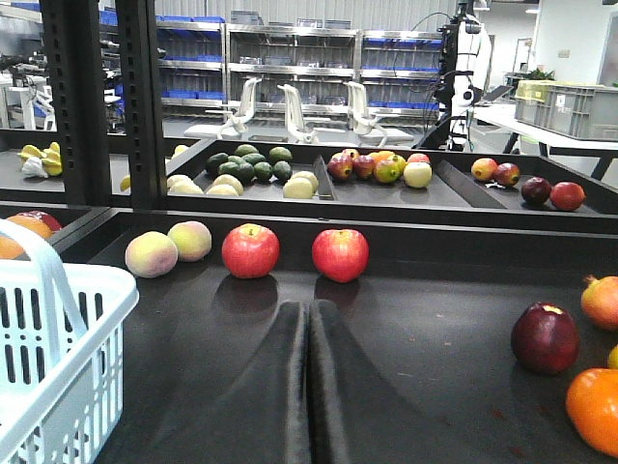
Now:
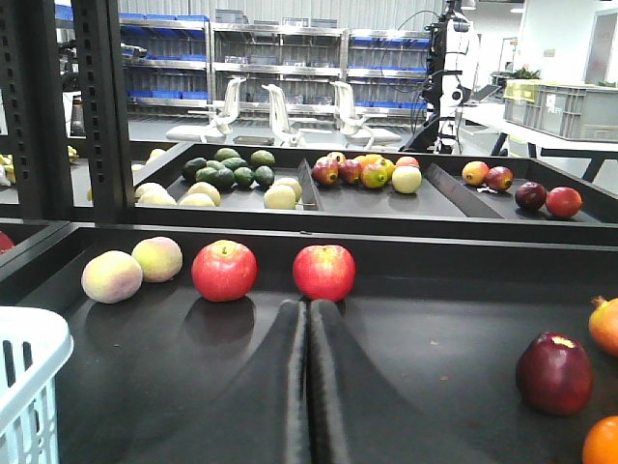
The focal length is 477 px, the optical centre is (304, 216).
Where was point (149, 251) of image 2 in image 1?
[182, 233]
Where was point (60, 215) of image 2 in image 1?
[100, 201]
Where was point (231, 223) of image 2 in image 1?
[254, 210]
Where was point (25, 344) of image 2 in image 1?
[97, 295]
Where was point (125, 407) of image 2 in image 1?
[170, 360]
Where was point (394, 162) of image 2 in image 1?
[406, 159]
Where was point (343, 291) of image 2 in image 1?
[357, 270]
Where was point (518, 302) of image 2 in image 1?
[518, 283]
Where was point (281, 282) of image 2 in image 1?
[301, 263]
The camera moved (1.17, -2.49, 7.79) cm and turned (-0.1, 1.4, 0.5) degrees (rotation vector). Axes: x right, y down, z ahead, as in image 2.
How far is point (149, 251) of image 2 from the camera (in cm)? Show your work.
In image 1: (182, 233)
Lens distortion: small
With the camera's turn undone = (182, 233) rotated by (0.1, -1.4, -0.5) degrees = (170, 233)
Parallax in x = 170 − 149 = 21 px
Pixels from centre = 170 − 304 = -134 px
Depth = (focal length × move right − pixels from centre × move ahead) ÷ parallax = (477 × 1.17 − (-134) × 7.79) ÷ 21 = (558.09 − (-1043.86)) ÷ 21 = 1601.95 ÷ 21 = 76.3 cm
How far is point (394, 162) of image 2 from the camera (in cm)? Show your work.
In image 1: (406, 159)
Lens distortion: small
With the camera's turn undone = (406, 159) rotated by (0.1, -1.4, -0.5) degrees = (393, 158)
Parallax in y = 158 − 162 = -4 px, too small to triangulate
Depth by eye ≈ 158.6 cm
